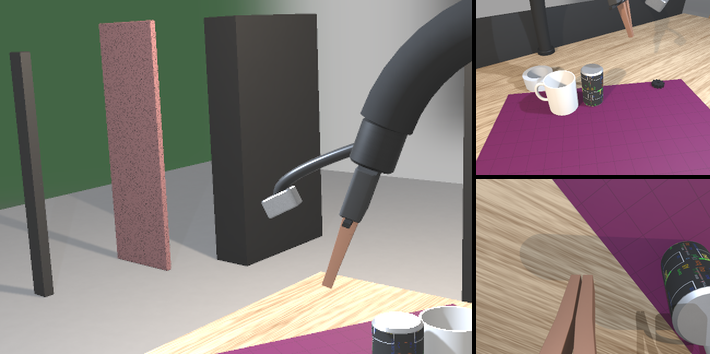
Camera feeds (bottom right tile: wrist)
Operator: How far is it from the fingertips to the can (cm)?
Robot: approx 12.0 cm
